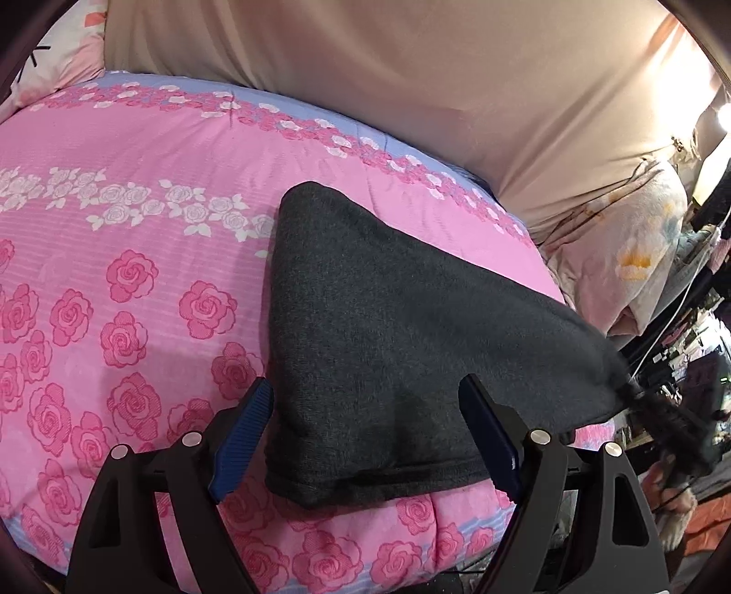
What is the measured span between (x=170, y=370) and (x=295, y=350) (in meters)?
0.069

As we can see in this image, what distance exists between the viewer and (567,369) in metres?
0.217

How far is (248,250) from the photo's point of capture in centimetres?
18.9

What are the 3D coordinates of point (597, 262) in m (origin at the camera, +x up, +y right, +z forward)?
(0.121, 0.612, 0.559)

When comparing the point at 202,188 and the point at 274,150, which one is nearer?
the point at 202,188

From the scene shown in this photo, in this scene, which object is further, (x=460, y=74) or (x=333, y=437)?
(x=460, y=74)

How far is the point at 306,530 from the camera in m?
0.102

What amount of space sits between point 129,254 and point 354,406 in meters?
0.169

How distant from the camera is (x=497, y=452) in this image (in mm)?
75

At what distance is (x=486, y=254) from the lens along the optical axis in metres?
0.417

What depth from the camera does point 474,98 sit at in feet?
1.329

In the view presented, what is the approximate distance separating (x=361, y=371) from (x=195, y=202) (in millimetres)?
183

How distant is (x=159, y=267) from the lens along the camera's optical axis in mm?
143

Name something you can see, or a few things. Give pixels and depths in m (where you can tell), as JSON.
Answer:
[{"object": "wrinkled beige sheet", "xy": [411, 82], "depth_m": 0.383}, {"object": "bedspread", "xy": [114, 283]}, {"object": "pants", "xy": [389, 329], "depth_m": 0.170}, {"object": "pale floral pillow", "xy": [640, 256]}]

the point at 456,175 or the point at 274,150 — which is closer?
the point at 274,150

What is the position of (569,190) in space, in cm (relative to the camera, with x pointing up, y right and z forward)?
(32.1, 55.2, 57.9)

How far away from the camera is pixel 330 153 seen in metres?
0.354

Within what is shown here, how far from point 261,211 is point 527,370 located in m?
0.256
